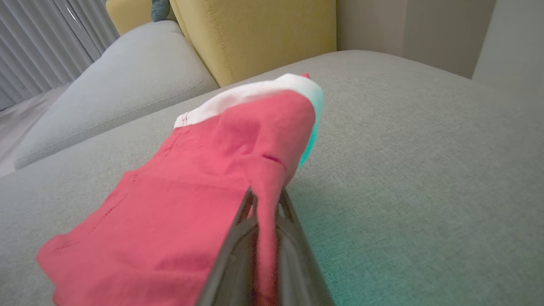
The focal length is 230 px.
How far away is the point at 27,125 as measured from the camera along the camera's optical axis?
1937mm

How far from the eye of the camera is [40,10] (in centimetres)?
257.7

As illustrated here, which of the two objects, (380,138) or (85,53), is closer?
(380,138)

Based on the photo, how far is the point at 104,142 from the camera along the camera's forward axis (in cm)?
32.9

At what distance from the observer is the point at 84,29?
284.7 cm

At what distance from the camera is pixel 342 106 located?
0.272 metres

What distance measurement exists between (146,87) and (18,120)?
110.28 inches

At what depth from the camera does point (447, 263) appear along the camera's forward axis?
0.129 meters

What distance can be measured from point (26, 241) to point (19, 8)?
397.1 cm

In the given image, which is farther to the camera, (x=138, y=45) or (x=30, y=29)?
(x=30, y=29)

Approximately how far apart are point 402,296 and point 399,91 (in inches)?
9.07

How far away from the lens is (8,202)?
258mm

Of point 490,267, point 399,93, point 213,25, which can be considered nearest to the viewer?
point 490,267

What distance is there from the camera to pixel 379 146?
0.687ft

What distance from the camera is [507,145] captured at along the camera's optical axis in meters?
0.184

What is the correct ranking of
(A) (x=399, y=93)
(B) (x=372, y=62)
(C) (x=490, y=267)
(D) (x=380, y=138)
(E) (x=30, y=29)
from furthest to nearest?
(E) (x=30, y=29), (B) (x=372, y=62), (A) (x=399, y=93), (D) (x=380, y=138), (C) (x=490, y=267)

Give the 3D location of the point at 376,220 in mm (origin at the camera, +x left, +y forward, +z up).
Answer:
(-73, 156, -47)

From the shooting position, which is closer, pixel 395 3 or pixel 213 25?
pixel 395 3

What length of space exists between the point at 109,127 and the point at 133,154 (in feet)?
1.162

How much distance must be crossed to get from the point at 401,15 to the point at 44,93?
412.3cm

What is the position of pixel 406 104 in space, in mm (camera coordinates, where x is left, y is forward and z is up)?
(-145, 252, 52)

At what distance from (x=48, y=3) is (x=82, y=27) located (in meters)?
0.396

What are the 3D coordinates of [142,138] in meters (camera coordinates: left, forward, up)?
(0.176, 0.304, 0.020)
